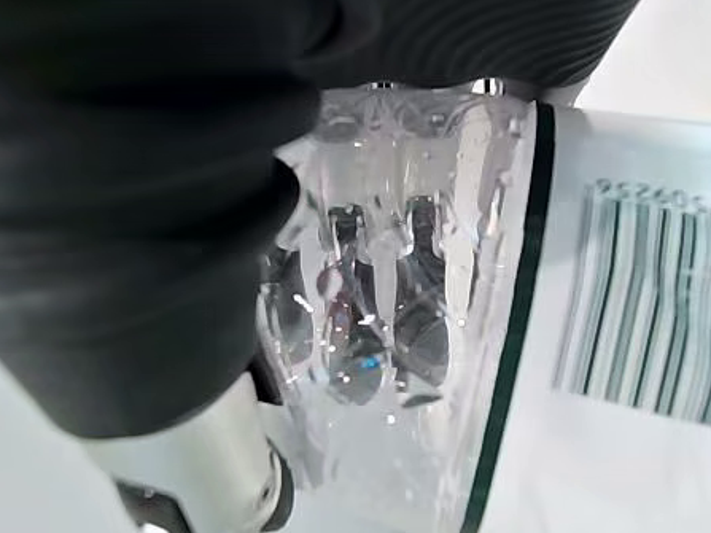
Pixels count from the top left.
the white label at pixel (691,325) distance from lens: 6.2cm.
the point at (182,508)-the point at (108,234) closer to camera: The point at (108,234).
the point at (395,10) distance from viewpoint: 5.8cm.
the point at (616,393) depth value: 6.4cm.
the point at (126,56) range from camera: 4.4cm.
